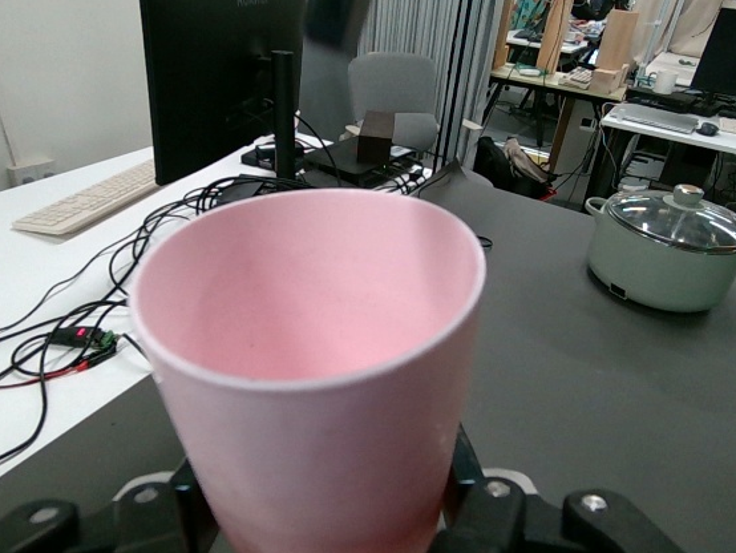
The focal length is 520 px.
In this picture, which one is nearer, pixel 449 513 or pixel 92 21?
pixel 449 513

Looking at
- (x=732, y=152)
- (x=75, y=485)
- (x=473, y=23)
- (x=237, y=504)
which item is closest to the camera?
(x=237, y=504)

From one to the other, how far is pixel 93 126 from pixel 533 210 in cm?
201.2

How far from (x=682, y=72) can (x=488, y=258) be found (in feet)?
7.17

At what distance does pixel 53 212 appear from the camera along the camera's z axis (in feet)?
3.33

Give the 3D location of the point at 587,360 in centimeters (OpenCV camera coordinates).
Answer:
(33.3, 12.8, 77.7)

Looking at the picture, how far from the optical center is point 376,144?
1.24 m

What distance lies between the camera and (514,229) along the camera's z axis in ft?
3.69

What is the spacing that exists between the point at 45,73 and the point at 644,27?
2.64 metres

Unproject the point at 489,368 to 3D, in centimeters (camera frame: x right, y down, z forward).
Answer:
(17.6, 13.3, 74.5)

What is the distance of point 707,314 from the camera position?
0.91 metres

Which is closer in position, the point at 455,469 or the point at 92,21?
the point at 455,469

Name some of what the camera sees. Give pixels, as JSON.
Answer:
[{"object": "cup", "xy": [314, 370]}]

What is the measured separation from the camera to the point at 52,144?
2.16 meters

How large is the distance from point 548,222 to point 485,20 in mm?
503

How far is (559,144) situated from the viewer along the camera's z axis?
9.492ft

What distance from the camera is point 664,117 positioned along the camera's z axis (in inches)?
83.95

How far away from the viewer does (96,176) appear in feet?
3.95
